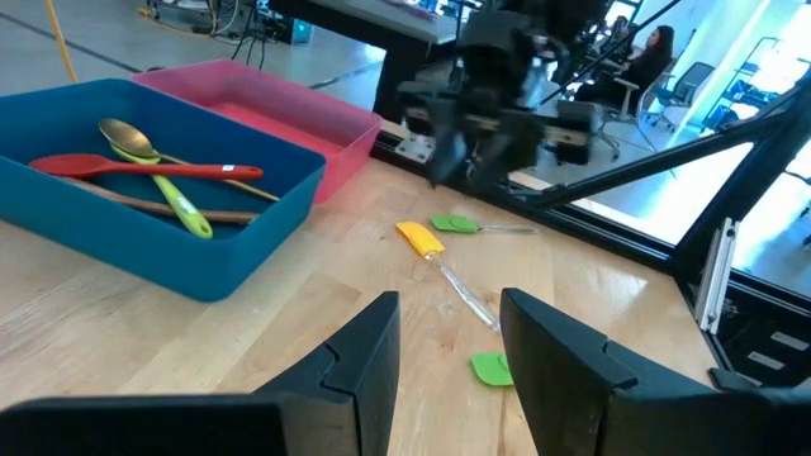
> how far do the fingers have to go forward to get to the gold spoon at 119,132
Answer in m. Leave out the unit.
0.325
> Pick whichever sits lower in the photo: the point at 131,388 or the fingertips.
the point at 131,388
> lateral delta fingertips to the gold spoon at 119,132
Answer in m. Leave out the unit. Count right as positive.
-0.305
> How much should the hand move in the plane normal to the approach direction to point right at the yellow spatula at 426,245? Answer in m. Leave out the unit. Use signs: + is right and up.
(0.008, -0.111)
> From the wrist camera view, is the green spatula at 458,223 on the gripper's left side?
nope
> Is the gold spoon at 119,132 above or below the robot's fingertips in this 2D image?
above
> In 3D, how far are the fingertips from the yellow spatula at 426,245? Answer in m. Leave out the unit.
0.340
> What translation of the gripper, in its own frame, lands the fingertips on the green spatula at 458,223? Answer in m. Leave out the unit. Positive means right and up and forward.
(0.049, -0.109, 0.389)
